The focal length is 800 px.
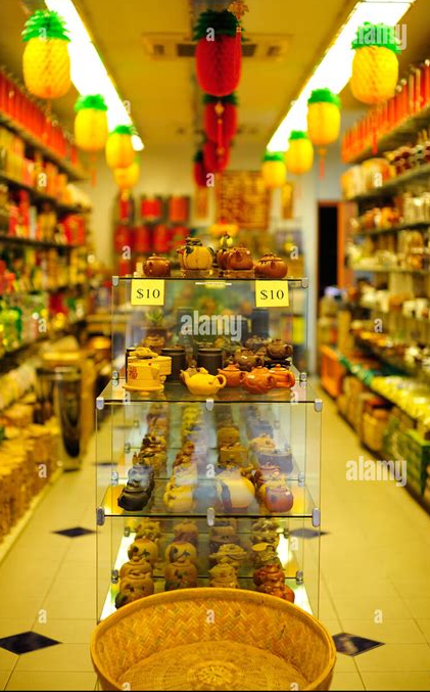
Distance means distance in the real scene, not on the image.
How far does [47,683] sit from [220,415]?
4.12 feet

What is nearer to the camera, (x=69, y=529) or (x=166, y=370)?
(x=166, y=370)

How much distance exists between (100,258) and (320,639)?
32.1 feet

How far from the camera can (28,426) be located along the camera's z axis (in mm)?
5771

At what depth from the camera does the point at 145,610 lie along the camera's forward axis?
2.57m

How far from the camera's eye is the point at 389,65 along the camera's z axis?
443 cm

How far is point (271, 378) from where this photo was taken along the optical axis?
287 cm

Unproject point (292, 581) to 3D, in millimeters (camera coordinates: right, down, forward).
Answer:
(305, 924, 3147)

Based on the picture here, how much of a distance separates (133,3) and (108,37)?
2.35 feet

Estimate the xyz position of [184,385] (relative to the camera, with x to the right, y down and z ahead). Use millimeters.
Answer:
(-114, 148, 2981)

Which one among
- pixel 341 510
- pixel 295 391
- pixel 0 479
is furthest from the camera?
pixel 341 510

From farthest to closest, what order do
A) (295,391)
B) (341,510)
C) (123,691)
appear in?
1. (341,510)
2. (295,391)
3. (123,691)

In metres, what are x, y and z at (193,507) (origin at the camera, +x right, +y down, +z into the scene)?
(-0.08, 0.59, 2.92)

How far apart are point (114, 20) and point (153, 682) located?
4351mm

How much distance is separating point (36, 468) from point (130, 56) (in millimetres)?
3226

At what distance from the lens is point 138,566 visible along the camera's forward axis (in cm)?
292

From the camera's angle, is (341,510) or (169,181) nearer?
(341,510)

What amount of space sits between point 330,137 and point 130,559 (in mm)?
3720

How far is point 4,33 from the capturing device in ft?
17.8

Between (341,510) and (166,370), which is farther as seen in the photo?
(341,510)

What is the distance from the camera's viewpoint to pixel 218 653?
2.52 meters

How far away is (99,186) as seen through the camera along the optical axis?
11745 mm

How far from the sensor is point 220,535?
10.1 ft
